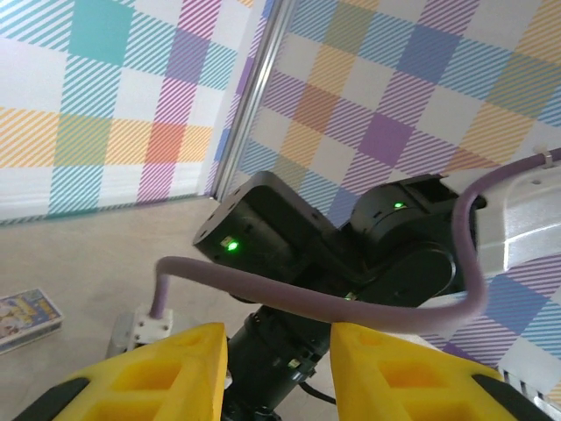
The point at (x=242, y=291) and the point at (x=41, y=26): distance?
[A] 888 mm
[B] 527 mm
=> B
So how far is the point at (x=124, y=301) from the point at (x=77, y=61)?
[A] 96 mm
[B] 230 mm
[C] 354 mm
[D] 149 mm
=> C
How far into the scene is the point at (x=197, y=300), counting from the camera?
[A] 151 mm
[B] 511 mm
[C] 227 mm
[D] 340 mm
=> B
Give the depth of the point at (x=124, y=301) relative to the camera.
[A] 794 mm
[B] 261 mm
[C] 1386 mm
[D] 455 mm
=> D
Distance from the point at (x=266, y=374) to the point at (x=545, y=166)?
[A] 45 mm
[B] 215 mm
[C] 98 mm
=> B
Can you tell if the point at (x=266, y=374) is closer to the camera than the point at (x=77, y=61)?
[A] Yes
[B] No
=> A
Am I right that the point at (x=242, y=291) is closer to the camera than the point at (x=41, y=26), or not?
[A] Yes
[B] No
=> A
